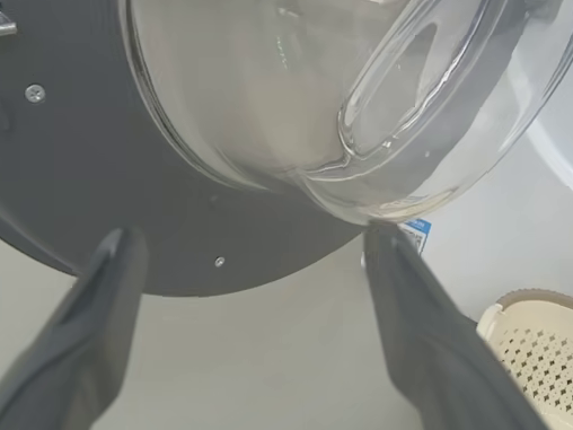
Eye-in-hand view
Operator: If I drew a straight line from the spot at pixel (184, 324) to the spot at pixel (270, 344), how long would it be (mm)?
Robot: 100 millimetres
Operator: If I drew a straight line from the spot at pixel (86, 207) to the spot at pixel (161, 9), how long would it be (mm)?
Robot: 96 millimetres
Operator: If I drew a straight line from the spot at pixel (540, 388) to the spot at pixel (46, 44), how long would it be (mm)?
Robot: 621 millimetres
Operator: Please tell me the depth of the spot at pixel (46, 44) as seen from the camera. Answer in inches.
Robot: Somewhere near 7.8 inches.
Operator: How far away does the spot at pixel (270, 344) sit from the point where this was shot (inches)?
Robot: Somewhere near 25.5 inches.
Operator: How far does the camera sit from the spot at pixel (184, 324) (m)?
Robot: About 0.652 metres.
